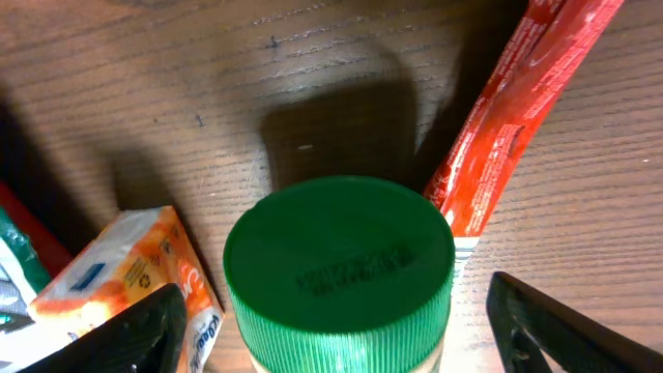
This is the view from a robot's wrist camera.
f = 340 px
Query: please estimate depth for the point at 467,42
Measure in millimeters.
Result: I'd say 99 mm.
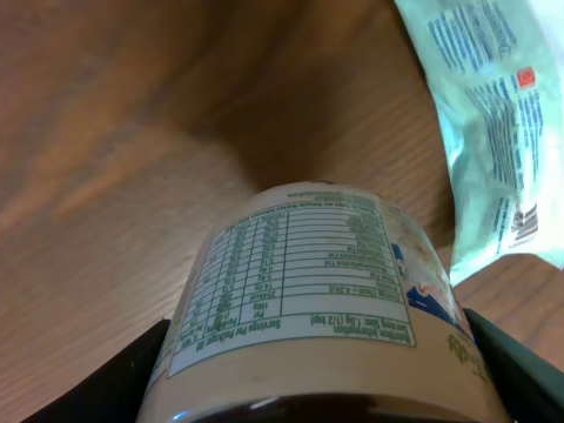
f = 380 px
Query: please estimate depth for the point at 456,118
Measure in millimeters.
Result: I'd say 152 mm.
